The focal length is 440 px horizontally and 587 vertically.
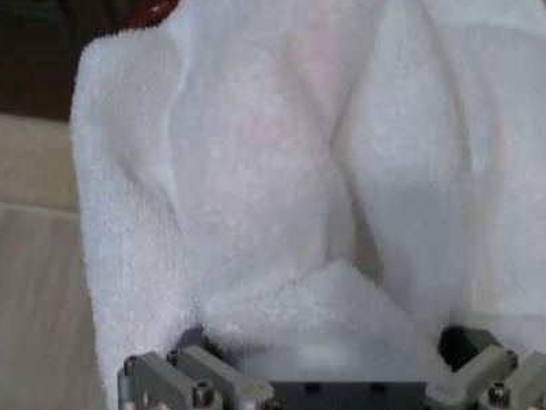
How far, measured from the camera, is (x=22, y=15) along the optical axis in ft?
2.003

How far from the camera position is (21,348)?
67.0 centimetres

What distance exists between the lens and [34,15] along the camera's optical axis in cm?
60.5

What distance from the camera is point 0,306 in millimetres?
694

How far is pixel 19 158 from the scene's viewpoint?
76.5 centimetres

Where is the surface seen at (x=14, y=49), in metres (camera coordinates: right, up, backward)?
(-0.374, 0.170, -0.666)

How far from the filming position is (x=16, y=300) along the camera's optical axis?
69.4 cm

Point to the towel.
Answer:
(417, 125)

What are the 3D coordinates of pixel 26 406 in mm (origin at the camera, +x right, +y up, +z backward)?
(-338, -209, -643)

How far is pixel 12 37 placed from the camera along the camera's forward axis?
64.7 cm

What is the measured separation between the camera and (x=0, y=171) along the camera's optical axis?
2.506ft
